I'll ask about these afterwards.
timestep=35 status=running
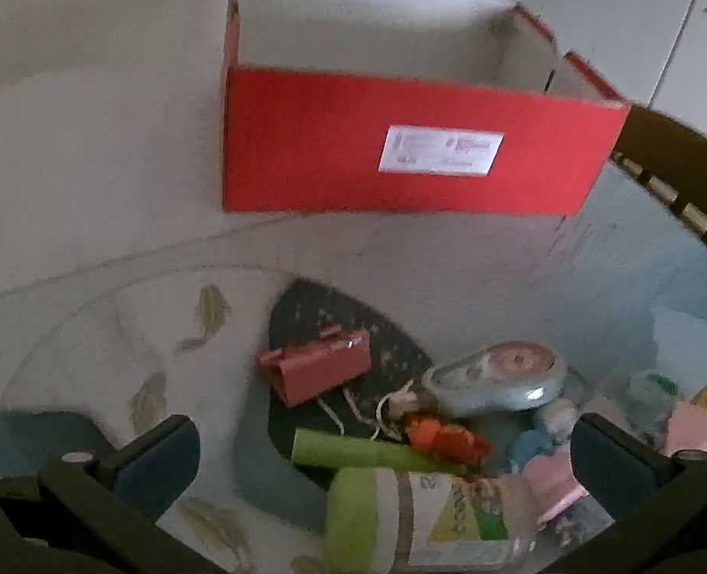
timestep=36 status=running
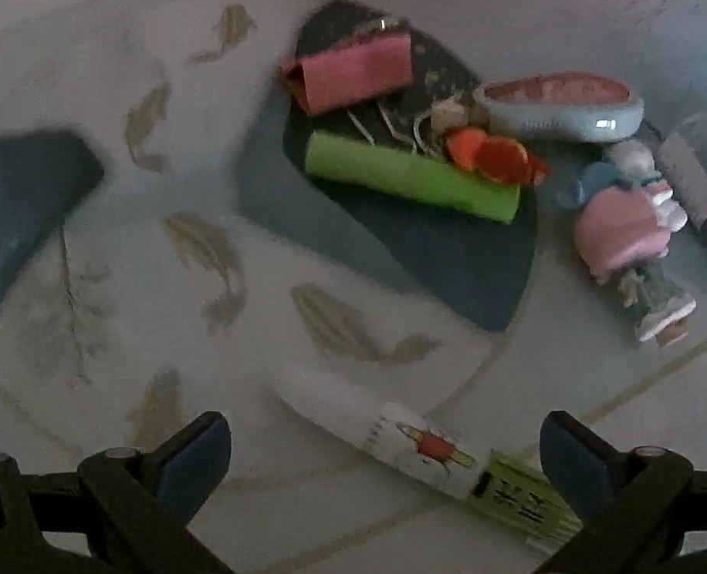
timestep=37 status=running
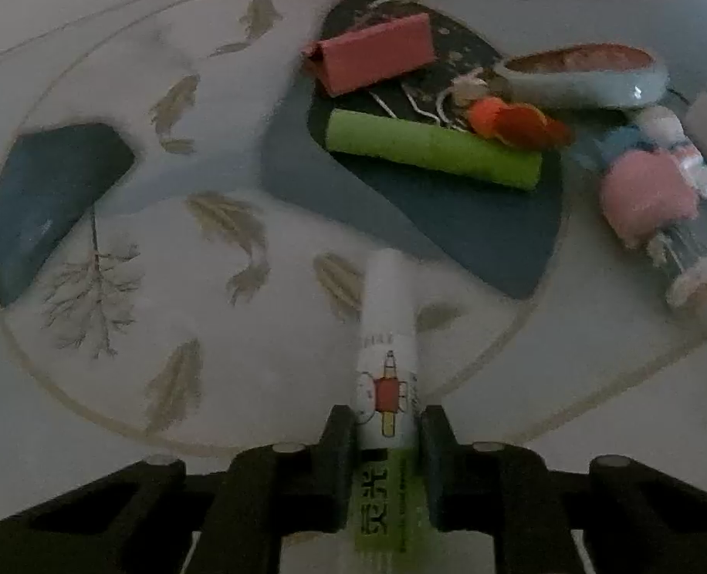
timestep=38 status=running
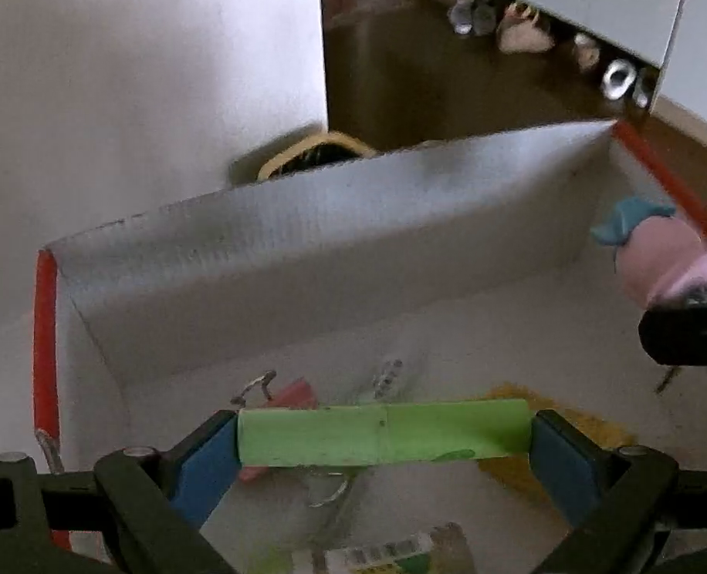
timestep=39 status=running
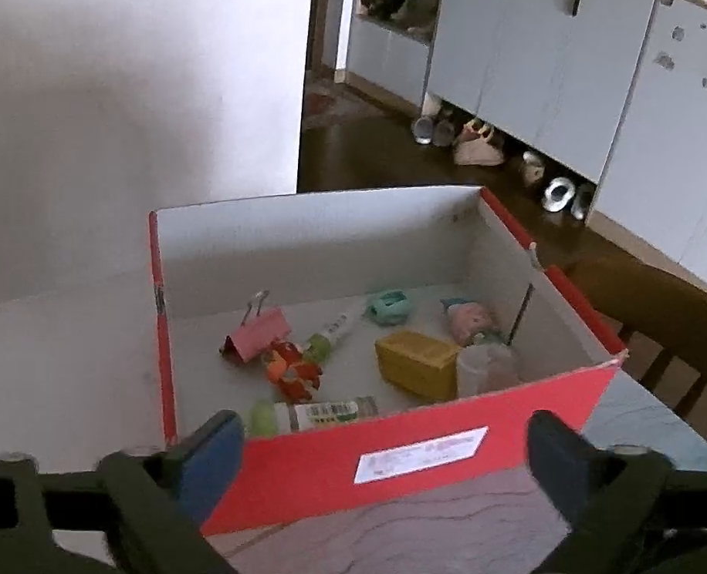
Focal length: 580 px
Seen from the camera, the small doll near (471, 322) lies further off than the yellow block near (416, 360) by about 0.064 m.
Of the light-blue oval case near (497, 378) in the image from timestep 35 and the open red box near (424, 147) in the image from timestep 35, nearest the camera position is the light-blue oval case.
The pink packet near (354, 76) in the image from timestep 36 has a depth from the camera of 0.217 m.
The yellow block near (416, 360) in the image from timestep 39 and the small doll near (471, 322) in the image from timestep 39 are 0.085 m apart.
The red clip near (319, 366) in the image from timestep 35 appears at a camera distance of 0.272 m.
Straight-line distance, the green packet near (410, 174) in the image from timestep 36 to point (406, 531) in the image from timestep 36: 0.119 m.
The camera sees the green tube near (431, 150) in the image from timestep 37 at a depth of 0.196 m.
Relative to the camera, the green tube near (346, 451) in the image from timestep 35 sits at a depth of 0.247 m.
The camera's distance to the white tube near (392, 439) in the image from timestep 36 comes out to 0.166 m.
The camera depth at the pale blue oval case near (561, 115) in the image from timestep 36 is 0.209 m.
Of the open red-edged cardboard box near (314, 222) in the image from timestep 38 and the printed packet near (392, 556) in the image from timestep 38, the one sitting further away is the open red-edged cardboard box.
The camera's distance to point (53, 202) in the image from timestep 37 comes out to 0.206 m.
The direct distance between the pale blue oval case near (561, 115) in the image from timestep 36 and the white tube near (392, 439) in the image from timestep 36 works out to 0.140 m.
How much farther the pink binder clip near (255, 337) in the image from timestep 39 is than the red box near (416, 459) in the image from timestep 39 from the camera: 0.099 m.
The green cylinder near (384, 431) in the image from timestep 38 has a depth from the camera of 0.133 m.
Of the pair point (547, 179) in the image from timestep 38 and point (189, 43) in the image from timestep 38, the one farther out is point (189, 43) in the image from timestep 38.
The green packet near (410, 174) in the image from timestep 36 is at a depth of 0.198 m.
